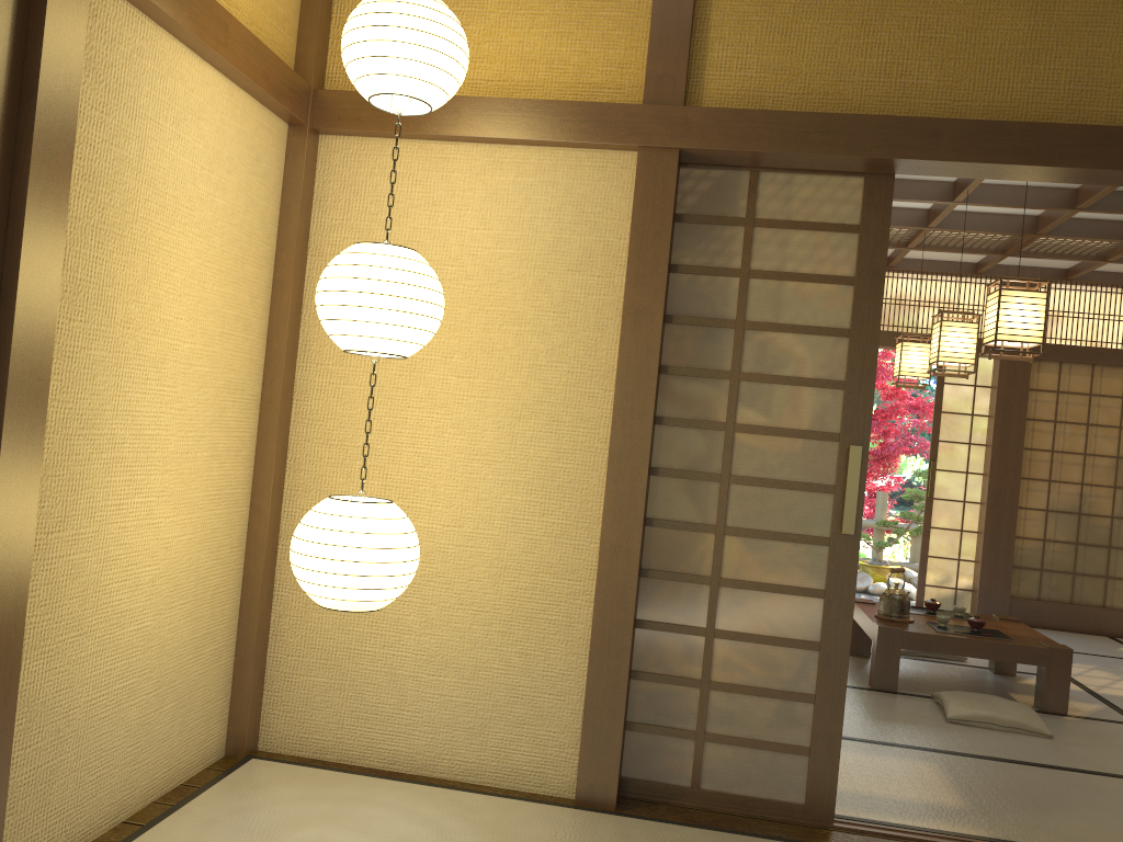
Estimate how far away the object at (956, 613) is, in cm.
601.7
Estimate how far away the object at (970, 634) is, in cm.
533.7
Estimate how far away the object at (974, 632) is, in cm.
545.1
